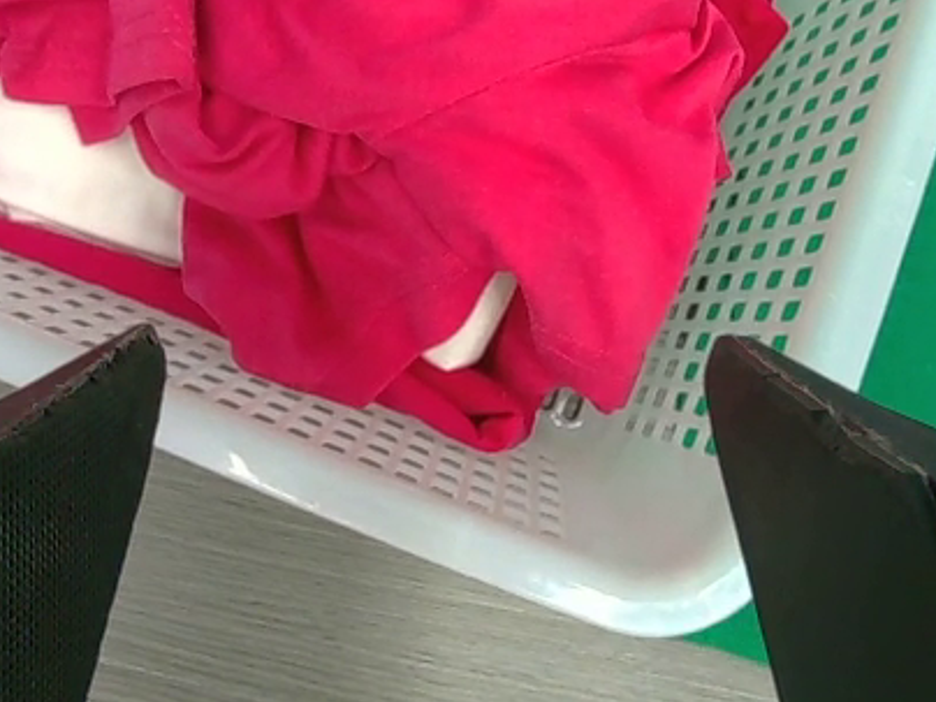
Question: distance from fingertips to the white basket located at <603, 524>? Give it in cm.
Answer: 12.9 centimetres

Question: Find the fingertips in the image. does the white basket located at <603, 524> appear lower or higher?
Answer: lower

